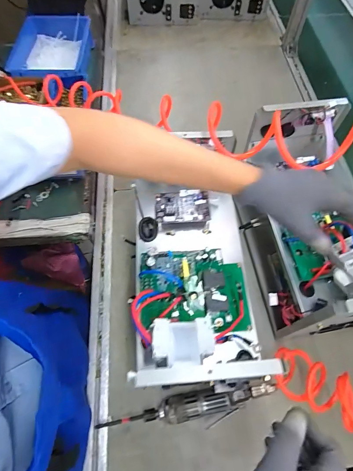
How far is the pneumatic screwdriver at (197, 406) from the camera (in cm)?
53.5
